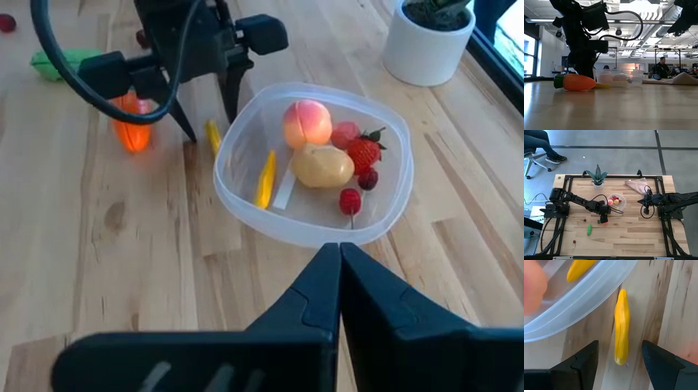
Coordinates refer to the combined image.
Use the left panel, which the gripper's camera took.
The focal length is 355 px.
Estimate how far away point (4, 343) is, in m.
0.261
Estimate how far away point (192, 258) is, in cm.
31.0
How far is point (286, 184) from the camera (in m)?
0.362
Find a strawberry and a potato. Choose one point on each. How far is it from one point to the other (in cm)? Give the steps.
Strawberry: pixel (365, 151), depth ≈ 35.7 cm
Potato: pixel (323, 164), depth ≈ 33.8 cm
Difference across the image ≈ 4.6 cm
Depth difference = 35.7 - 33.8 = 1.9 cm
Total distance = √(difference across the image² + depth difference²) = √(4.6² + 1.9²) = 5.0 cm
